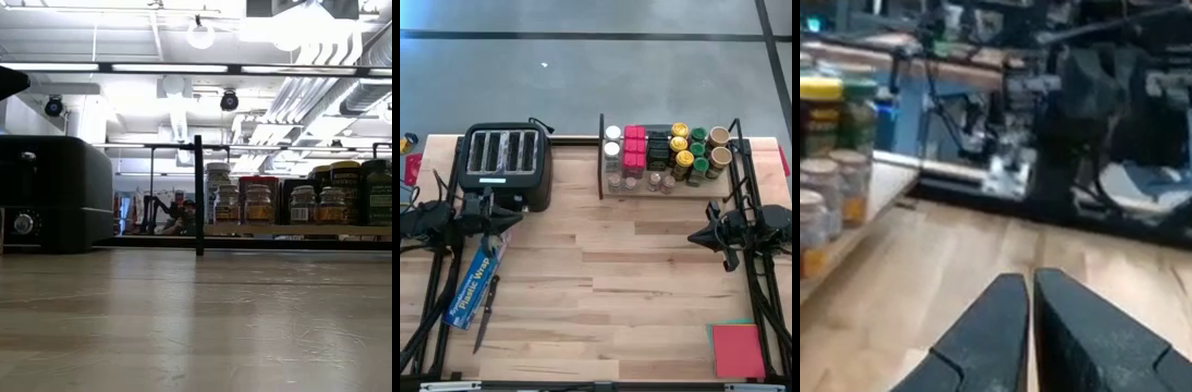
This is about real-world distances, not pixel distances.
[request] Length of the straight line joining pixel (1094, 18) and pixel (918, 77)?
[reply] roughly 143.7 centimeters
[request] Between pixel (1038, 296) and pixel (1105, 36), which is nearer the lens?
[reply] pixel (1038, 296)
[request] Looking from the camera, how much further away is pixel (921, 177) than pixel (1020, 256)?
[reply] roughly 14.8 centimeters
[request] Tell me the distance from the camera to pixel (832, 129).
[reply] roughly 55.8 centimeters
